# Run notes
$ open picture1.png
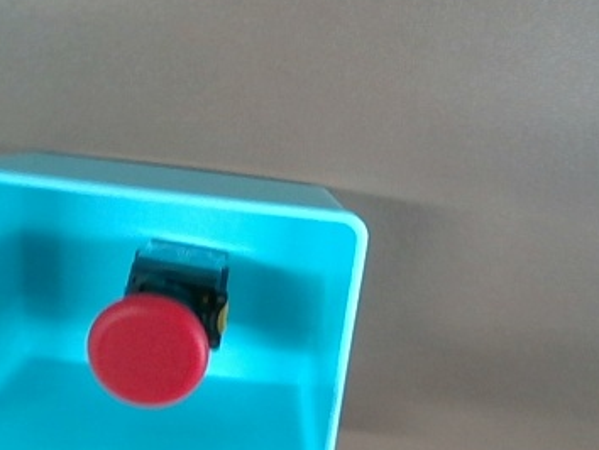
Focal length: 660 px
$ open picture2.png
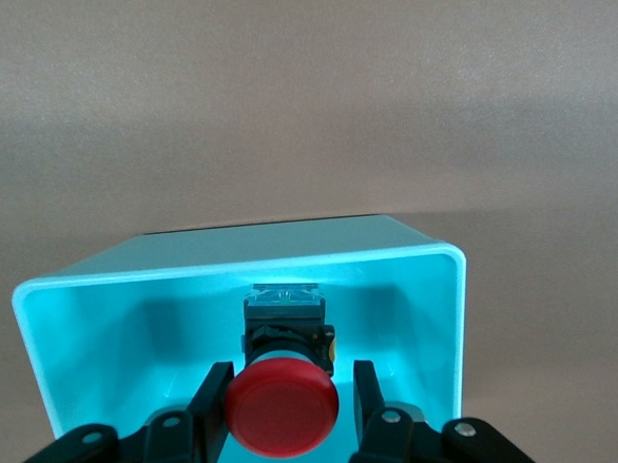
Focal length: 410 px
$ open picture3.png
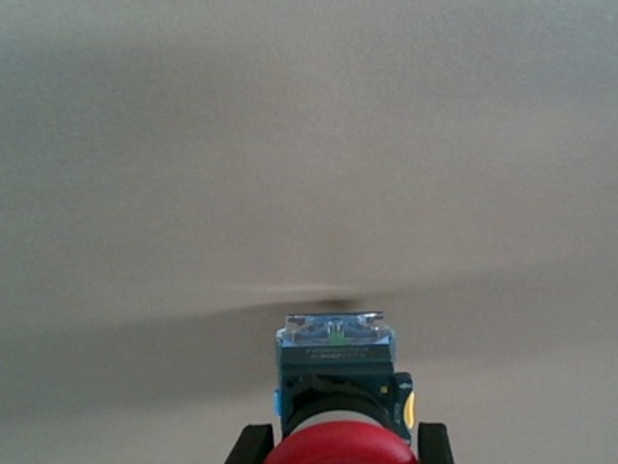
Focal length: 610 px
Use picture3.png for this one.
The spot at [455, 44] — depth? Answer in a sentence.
Relative to the camera, the spot at [455, 44] sits at a depth of 188 millimeters.

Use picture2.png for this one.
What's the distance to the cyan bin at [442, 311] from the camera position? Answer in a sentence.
The cyan bin at [442, 311] appears at a camera distance of 148 millimeters.

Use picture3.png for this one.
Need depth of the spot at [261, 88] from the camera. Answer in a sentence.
The picture puts the spot at [261, 88] at a depth of 191 millimeters.

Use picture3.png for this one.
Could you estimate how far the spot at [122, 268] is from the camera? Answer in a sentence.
As far as I can tell, the spot at [122, 268] is 211 millimeters from the camera.

